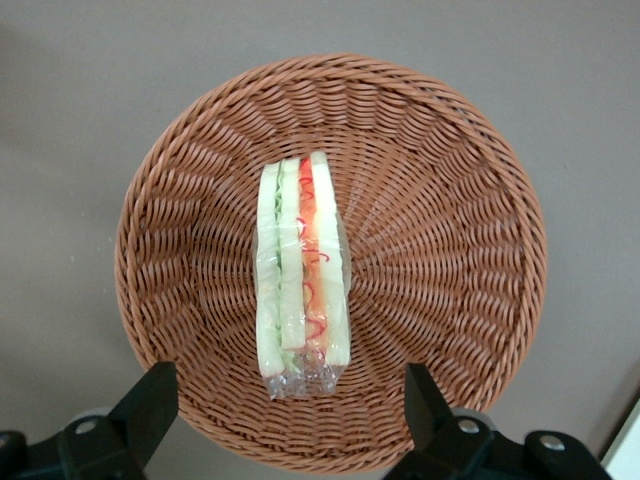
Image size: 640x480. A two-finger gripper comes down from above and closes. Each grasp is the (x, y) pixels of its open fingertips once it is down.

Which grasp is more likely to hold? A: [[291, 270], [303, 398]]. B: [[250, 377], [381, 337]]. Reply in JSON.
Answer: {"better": "B", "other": "slips"}

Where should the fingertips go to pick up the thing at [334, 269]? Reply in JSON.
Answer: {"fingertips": [[224, 316], [383, 301]]}

